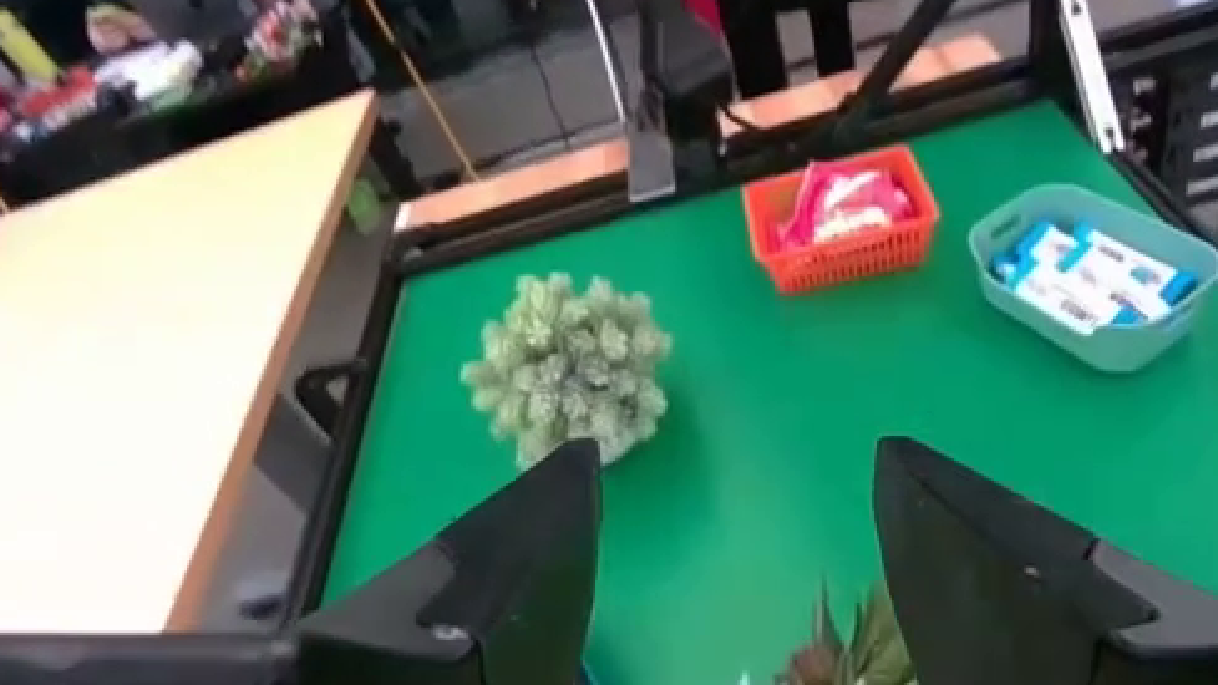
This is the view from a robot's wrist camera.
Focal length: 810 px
As a diptych made by cutting this image in two, which panel shows the teal tray at (x=1117, y=347), left or right? Answer: right
Suppose a camera move to centre the red candy packet at (x=850, y=198) is too small. Which side of centre will the red candy packet at (x=850, y=198) still be on, right or left? Answer: right
